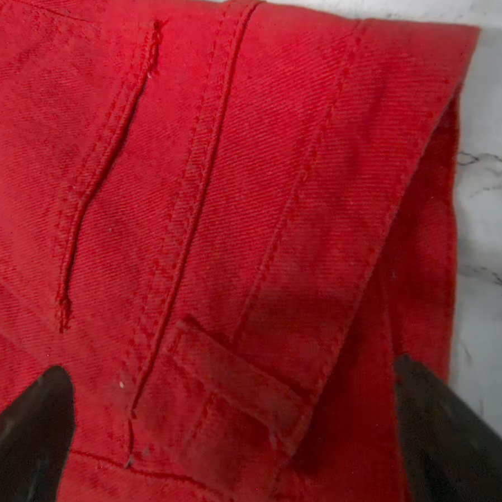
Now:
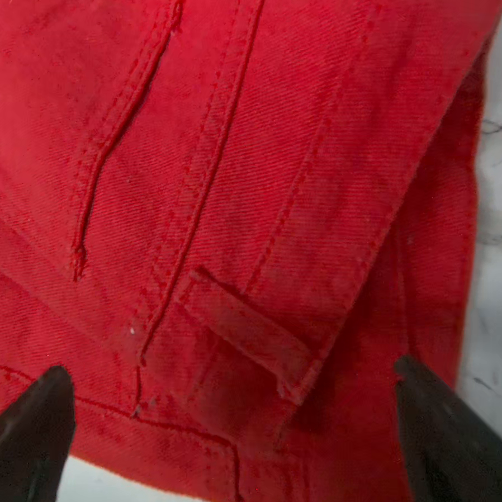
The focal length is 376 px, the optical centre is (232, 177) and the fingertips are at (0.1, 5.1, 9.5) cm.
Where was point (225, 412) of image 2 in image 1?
[218, 465]
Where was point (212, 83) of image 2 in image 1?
[191, 128]
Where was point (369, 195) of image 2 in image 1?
[352, 239]
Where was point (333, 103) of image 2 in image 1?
[312, 148]
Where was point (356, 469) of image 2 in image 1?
out of view
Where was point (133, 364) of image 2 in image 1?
[124, 416]
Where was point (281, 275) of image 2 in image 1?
[268, 322]
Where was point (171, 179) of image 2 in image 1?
[155, 226]
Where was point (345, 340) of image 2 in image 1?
[334, 382]
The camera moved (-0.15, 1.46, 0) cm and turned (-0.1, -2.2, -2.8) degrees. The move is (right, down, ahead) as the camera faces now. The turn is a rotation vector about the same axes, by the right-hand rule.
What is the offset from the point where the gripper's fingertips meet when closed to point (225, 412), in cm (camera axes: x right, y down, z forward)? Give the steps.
Match in image 1: (218, 465)
Lens distortion: small
Corrected for the turn = (218, 465) rotated by (0.1, 2.2, 2.8) degrees = (218, 463)
Parallax in y = 463 - 412 = 51 px
Pixels from centre = 463 - 177 = 286 px
Depth = (focal length * move down - pixels from centre * move ahead) / parallax = (376 * 1.46 - 286 * 0) / 51 = (548.96 - 0) / 51 = 548.96 / 51 = 10.8 cm
Right of the camera ≈ -0.2 cm
Down from the camera ≈ 6.3 cm
From the fingertips = (right, down, depth) - fingertips = (-0.2, 6.3, 10.8) - (0.1, 5.1, 9.5) = (-0.3, 1.2, 1.3) cm
Between the fingers? maybe
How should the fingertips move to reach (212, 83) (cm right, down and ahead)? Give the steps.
Match in image 1: (191, 128)
Lens distortion: small, but non-square pixels can throw off triangulation
Depth ≈ 14.0 cm
Right of the camera ≈ -0.7 cm
Down from the camera ≈ -3.3 cm
From the fingertips = (right, down, depth) - fingertips = (-0.7, -3.3, 14.0) - (0.1, 5.1, 9.5) = (-0.8, -8.4, 4.5) cm
Between the fingers? no
